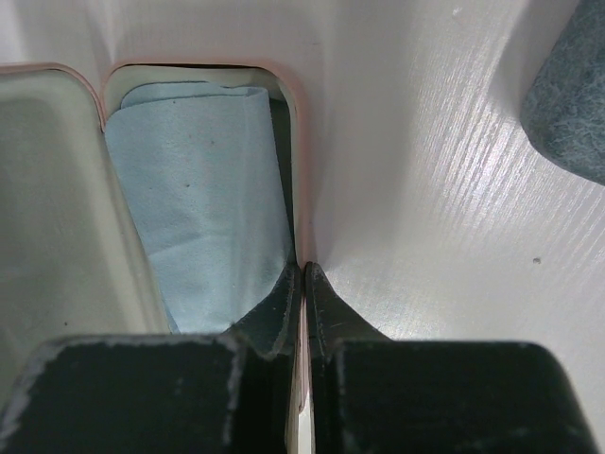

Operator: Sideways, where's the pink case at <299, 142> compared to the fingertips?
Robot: Roughly 0.1 cm right for the pink case at <299, 142>.
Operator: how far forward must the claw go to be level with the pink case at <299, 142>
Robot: Roughly 2.3 cm.
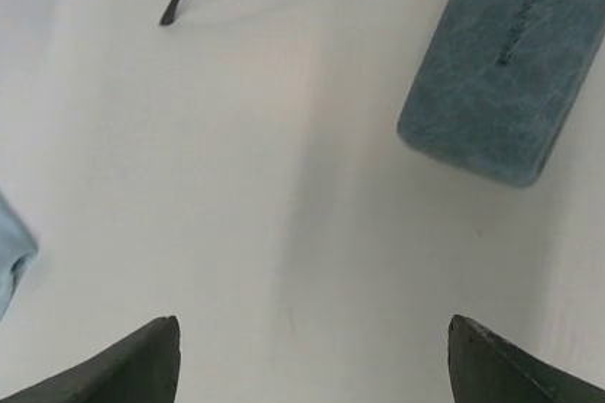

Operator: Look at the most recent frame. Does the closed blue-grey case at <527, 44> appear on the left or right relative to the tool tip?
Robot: For the closed blue-grey case at <527, 44>, it's right.
